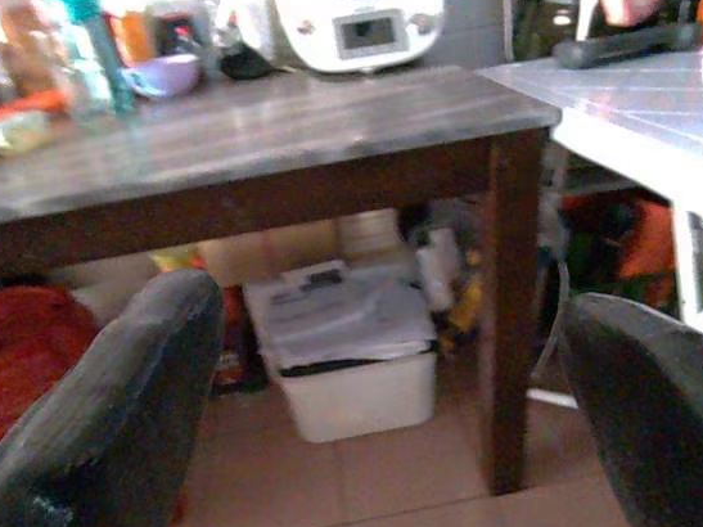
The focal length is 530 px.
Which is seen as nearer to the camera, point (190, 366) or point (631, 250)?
point (190, 366)

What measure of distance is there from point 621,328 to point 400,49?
33.90 inches

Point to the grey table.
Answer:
(262, 130)

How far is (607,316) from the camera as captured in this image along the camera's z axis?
0.089 m

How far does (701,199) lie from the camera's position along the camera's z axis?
386 millimetres

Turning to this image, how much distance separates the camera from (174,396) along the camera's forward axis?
75 millimetres

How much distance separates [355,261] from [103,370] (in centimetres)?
110.0

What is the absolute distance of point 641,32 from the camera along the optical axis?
74.2 centimetres

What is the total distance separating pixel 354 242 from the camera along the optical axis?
3.788 ft

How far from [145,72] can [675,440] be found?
1007 millimetres

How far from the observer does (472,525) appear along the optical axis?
89.7 centimetres

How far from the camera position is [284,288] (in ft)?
3.673

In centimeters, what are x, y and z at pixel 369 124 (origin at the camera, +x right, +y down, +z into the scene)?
(2.1, -16.3, 60.8)

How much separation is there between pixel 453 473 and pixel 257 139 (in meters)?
0.730

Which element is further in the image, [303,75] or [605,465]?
[303,75]

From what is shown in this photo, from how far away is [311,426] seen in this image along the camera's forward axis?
1074mm

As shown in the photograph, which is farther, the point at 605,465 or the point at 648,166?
the point at 648,166

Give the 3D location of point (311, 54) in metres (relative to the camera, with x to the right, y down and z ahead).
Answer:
(-0.066, -0.348, 0.868)
